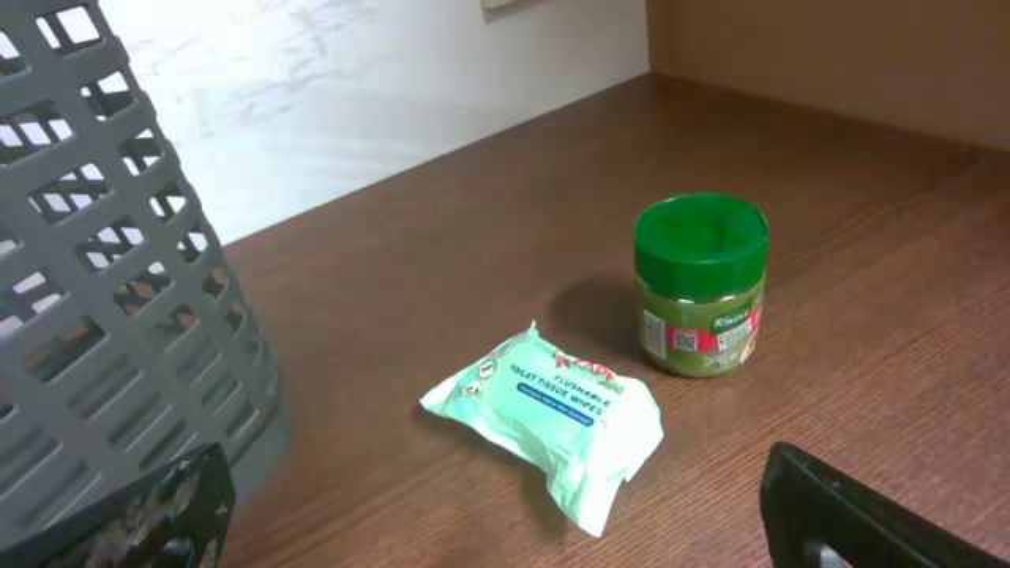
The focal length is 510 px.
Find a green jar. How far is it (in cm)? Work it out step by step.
Position in the image: (703, 229)
Edge pixels: (701, 194), (701, 376)
Span in the image = 376 − 194 = 182 px
Real span ≈ 10.2 cm
Distance = focal length × real span / span in the image = 510 × 10.2 / 182 = 28.6 cm
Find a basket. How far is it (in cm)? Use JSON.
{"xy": [142, 377], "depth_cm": 23.1}
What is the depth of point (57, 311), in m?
0.193
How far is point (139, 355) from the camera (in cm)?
22.6
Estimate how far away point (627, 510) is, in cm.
24.4
